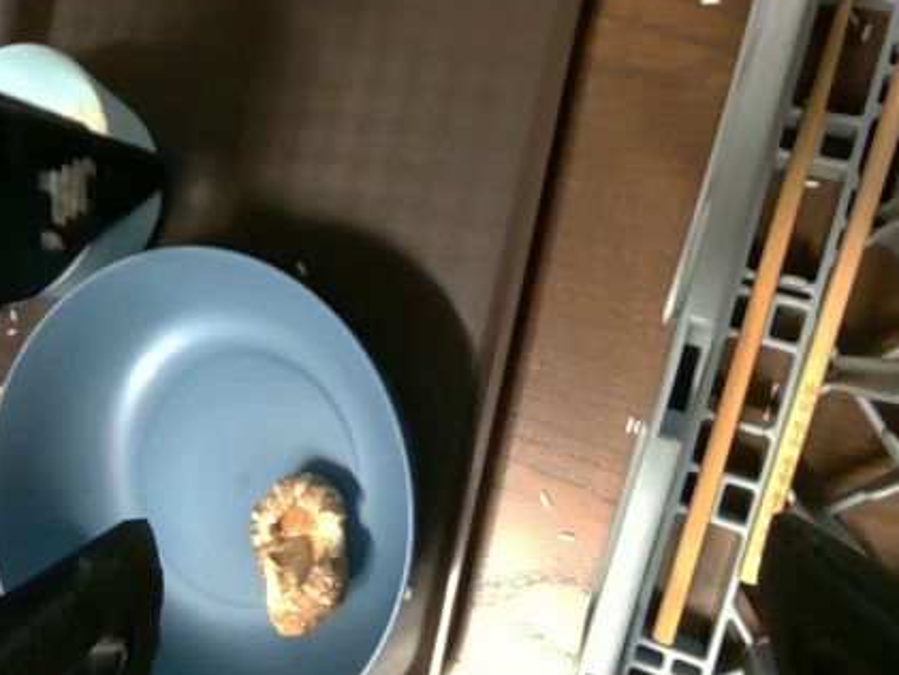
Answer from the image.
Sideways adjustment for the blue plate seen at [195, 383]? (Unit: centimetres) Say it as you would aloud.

Left thirteen centimetres.

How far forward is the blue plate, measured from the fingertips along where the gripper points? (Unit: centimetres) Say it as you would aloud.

Twenty-one centimetres.

